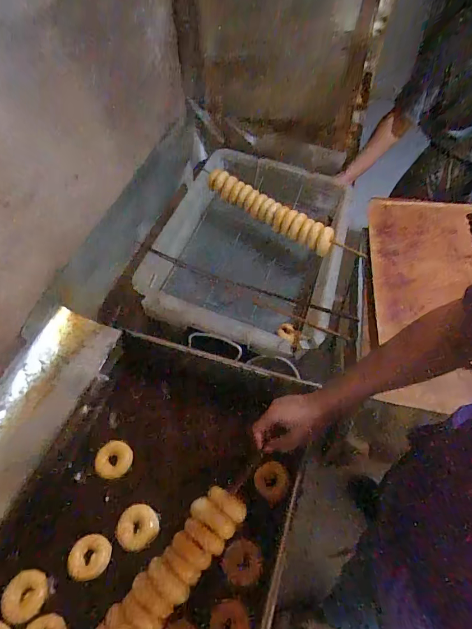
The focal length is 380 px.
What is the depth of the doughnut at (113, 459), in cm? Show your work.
Opposite edges: (94, 459), (133, 459)
Actual size ≈ 8.2 cm
Size in the image = 133 - 94 = 39 px
Depth = focal length × actual size / size in the image = 380 × 8.2 / 39 = 79.9 cm
